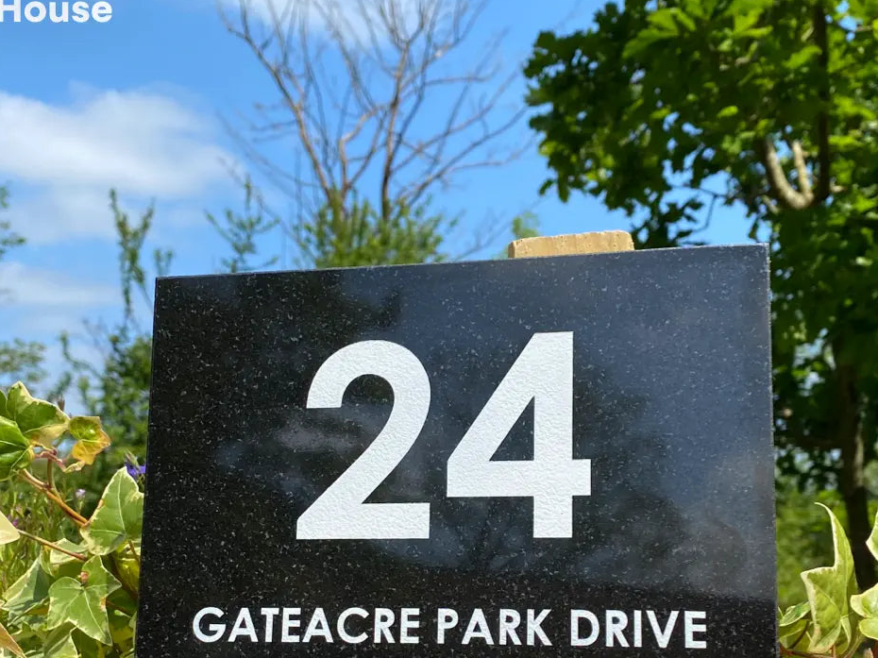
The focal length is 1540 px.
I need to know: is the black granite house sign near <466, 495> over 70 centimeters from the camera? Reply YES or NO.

NO.

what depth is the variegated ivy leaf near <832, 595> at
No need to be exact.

Close to 50 centimeters.

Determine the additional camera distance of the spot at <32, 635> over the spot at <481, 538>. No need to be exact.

8 centimeters.

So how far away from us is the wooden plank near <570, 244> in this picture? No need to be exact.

It's 53 centimeters away.

